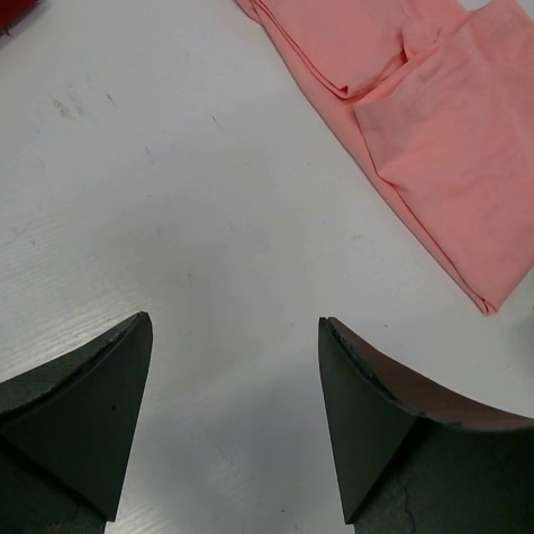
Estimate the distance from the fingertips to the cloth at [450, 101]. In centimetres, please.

It's 33.3 cm.

